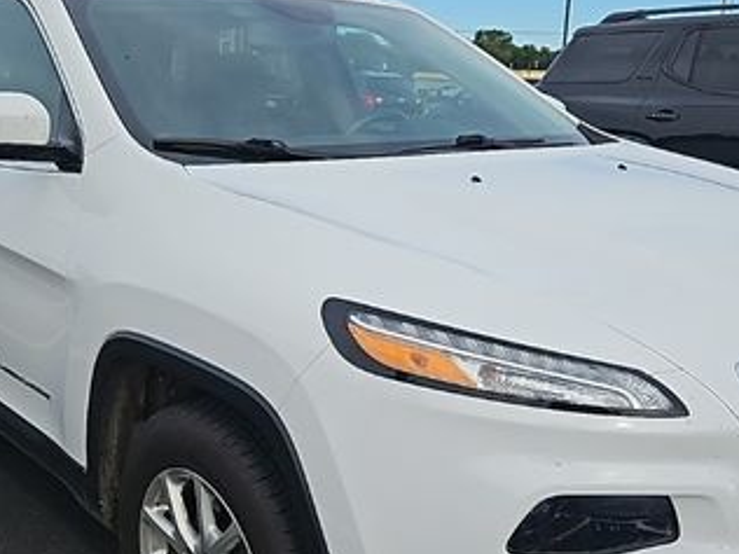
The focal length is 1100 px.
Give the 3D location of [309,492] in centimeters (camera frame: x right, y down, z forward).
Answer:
(-11, 39, 196)

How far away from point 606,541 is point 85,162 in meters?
1.55

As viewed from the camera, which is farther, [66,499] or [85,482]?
[66,499]

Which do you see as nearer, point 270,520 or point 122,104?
point 270,520

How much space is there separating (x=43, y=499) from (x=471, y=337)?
2324 mm

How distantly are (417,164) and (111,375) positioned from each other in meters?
0.89

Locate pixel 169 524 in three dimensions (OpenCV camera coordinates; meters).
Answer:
(-0.45, 0.55, 2.41)

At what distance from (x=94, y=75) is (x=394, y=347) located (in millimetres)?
1285

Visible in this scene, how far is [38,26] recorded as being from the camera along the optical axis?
3.01 meters

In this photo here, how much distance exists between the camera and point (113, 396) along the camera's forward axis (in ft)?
8.46

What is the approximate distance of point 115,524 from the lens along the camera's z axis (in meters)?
2.65

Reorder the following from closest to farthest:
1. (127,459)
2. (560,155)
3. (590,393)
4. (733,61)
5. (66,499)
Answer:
(590,393), (127,459), (560,155), (66,499), (733,61)

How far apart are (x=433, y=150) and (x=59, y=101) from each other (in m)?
0.97

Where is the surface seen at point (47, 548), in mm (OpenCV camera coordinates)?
(-998, 840, 3341)

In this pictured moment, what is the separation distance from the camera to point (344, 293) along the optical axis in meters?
1.99

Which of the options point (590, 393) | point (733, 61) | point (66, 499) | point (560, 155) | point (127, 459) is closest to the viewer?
point (590, 393)

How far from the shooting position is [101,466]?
2.66m

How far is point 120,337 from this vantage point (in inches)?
95.9

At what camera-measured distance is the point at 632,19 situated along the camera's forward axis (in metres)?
8.07

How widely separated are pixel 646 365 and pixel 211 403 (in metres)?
0.92

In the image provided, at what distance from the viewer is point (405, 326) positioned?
1.91m

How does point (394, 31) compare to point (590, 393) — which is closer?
point (590, 393)

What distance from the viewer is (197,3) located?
10.4ft
